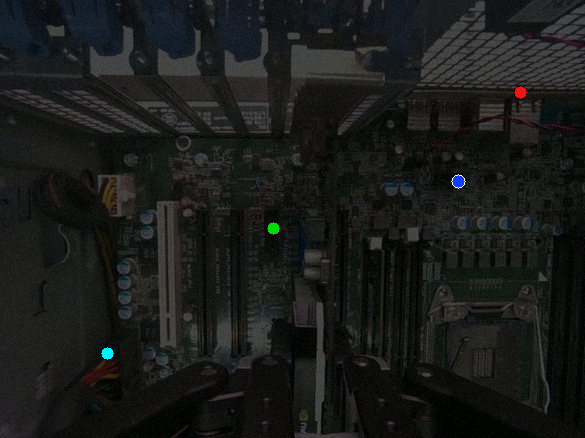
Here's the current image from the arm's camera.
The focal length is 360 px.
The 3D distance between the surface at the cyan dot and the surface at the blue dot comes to 22.8 cm.
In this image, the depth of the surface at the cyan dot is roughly 19.4 cm.
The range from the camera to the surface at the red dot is 18.5 cm.
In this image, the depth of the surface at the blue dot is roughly 22.3 cm.
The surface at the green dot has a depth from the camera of 21.7 cm.
